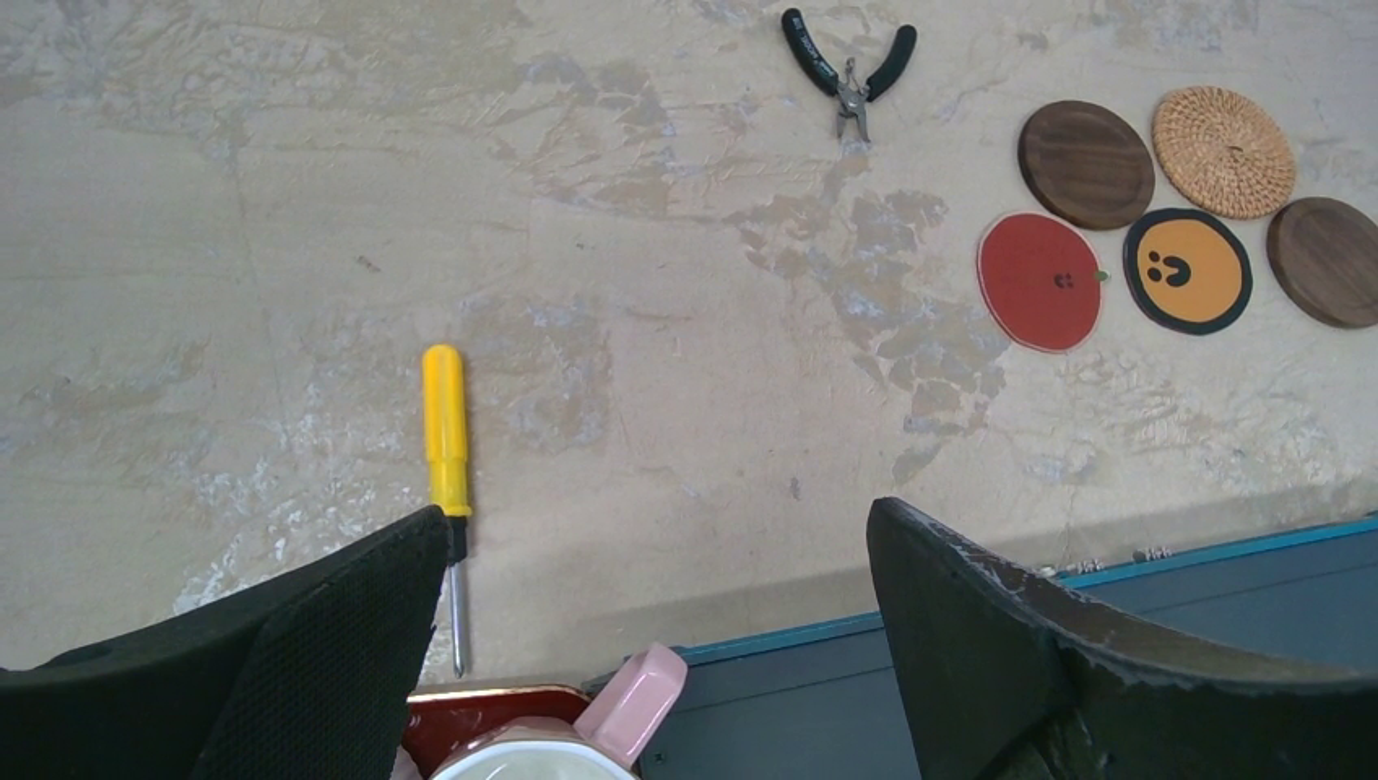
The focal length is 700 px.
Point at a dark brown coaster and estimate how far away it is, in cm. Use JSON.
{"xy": [1083, 153], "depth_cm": 42.9}
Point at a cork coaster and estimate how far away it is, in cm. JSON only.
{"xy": [1222, 147], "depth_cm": 44.8}
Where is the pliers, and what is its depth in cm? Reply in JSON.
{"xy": [853, 93], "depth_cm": 41.1}
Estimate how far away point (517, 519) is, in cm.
32.3
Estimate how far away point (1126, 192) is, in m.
0.426
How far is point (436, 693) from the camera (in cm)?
29.3
